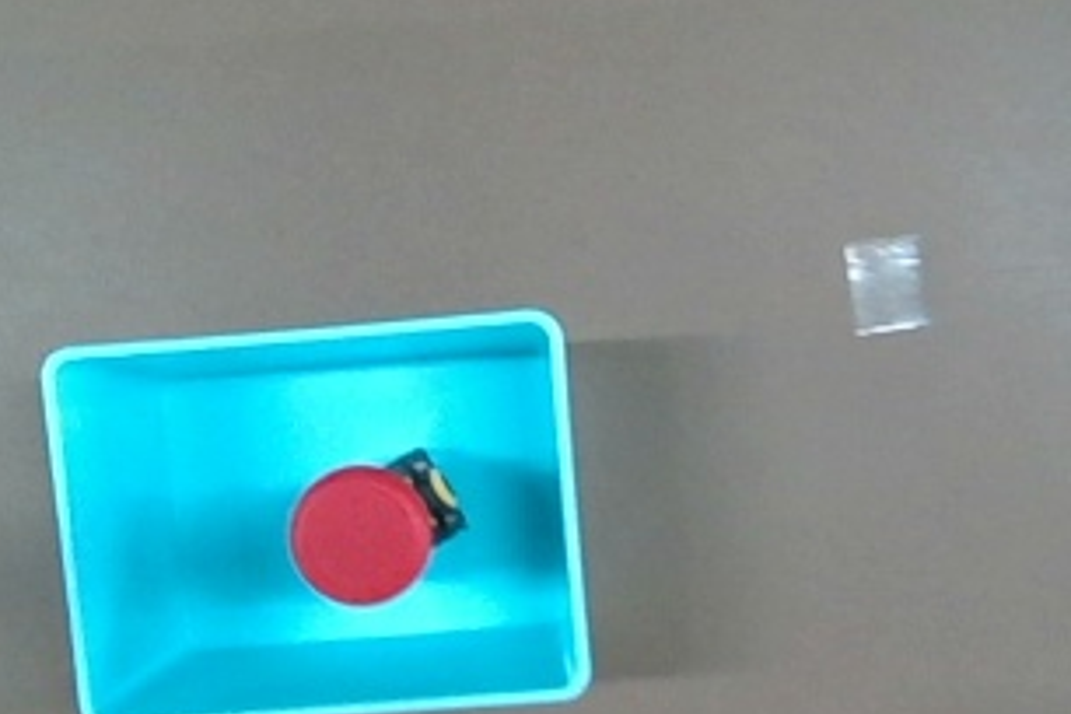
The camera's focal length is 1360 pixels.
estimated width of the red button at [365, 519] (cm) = 3.8
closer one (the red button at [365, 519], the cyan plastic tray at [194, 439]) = red button
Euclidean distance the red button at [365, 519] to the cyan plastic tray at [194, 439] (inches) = 4.1
